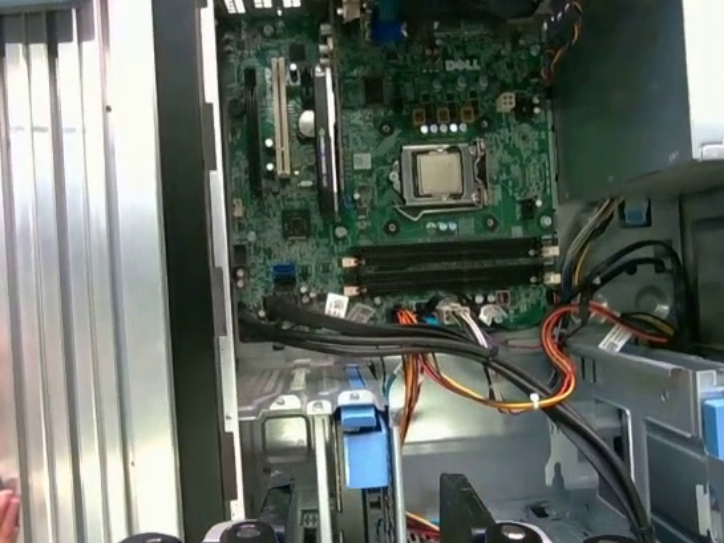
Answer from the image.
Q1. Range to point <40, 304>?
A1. About 39.9cm

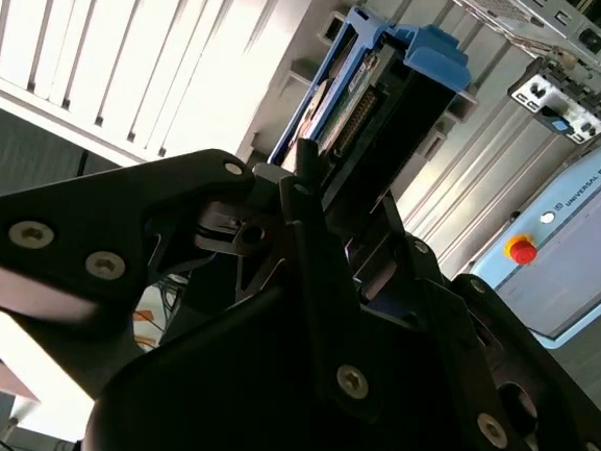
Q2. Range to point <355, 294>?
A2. About 8.6cm

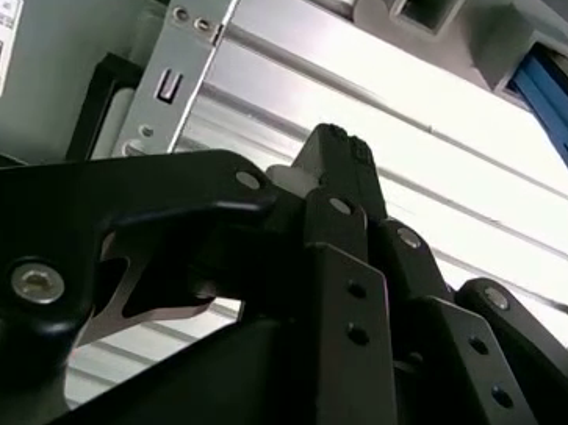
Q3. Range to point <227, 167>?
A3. About 11.5cm

